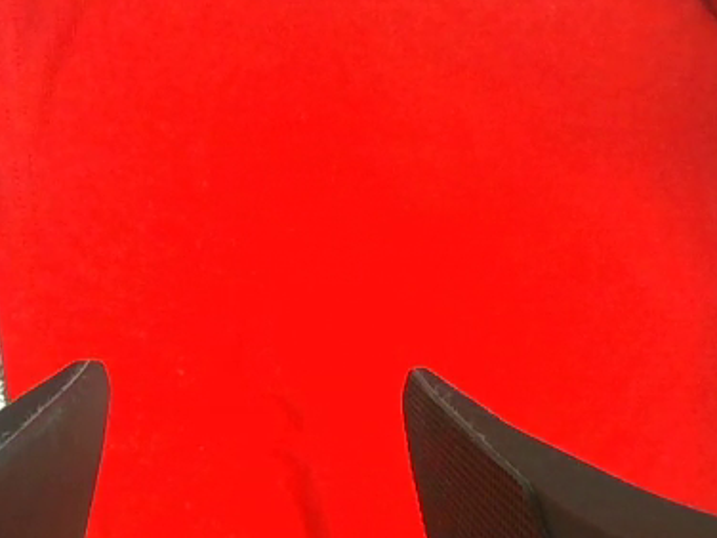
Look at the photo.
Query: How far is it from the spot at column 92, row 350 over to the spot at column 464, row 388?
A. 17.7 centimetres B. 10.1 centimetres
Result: A
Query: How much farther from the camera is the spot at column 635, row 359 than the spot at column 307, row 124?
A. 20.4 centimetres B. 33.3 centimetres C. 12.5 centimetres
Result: C
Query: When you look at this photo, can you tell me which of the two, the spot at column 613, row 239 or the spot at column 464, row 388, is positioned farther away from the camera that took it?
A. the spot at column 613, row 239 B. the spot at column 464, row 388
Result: A
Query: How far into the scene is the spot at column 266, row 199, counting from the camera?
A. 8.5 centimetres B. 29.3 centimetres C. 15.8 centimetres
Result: B
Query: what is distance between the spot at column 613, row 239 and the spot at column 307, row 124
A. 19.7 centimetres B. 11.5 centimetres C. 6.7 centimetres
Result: A
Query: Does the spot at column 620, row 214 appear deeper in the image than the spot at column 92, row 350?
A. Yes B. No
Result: A
